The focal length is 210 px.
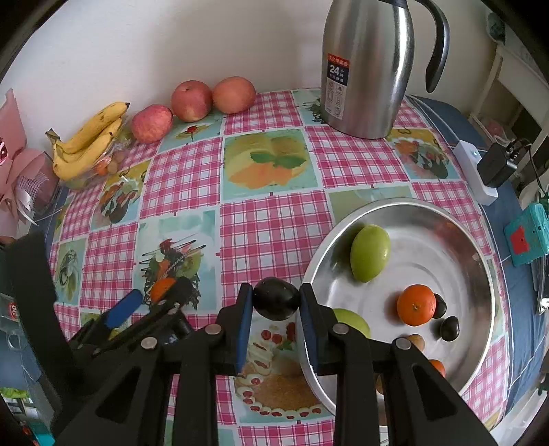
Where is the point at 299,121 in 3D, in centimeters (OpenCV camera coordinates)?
(4.0, -17.8, 29.2)

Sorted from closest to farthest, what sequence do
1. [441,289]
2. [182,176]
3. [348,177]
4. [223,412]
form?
[223,412]
[441,289]
[348,177]
[182,176]

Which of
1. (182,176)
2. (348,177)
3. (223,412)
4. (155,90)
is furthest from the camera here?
(155,90)

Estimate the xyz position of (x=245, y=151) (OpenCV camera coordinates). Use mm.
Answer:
(-38, -115, 269)

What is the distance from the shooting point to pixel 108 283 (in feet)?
0.706

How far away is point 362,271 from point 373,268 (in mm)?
11

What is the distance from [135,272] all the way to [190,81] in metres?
0.322

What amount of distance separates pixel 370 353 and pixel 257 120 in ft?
1.094

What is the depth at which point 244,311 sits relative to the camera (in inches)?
3.60

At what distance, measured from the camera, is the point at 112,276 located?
0.719 feet

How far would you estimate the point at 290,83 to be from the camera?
1.077ft

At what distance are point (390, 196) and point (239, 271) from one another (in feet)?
0.643

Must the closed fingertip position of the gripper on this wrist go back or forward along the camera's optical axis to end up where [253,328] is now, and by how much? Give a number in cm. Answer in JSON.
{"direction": "forward", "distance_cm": 5.7}

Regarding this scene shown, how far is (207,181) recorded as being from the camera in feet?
0.838

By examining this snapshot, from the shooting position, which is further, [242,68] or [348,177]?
[242,68]

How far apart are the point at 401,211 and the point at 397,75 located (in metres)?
0.177

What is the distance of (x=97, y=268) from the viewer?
22.6 cm

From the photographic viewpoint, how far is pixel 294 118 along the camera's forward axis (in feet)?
0.969

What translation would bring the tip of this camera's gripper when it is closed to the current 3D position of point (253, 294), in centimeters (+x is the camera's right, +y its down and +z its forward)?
(-1.2, -0.4, -1.5)

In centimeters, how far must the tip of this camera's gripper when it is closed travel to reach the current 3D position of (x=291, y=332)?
7.6

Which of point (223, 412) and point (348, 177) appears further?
point (348, 177)

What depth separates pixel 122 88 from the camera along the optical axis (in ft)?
0.827

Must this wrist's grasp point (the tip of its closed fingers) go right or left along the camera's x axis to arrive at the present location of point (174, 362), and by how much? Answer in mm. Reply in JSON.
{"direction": "left", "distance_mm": 38}

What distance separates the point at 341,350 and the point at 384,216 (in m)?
0.164

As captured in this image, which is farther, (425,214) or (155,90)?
(155,90)

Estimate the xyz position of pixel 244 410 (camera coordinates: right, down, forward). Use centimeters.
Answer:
(-2.8, 17.0, 15.1)

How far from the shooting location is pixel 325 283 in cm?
18.5
